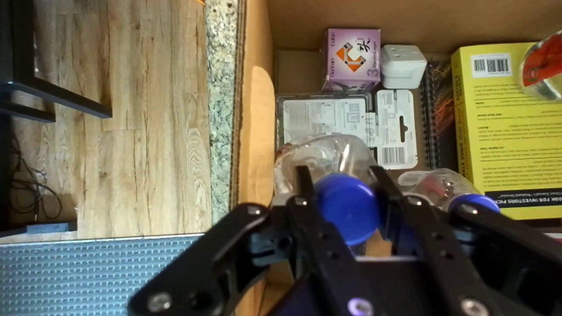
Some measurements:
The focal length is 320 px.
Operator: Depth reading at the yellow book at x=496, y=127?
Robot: roughly 38 cm
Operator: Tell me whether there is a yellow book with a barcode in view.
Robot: Yes, there is.
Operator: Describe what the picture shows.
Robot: A black robotic gripper reaches over a clear container with a blue lid in a cardboard box that also holds a yellow book, a small purple box and other items, with a wood-look floor to the left.
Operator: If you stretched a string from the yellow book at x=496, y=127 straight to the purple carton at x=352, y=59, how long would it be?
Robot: roughly 19 cm
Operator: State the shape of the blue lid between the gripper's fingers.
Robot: The blue lid is round.
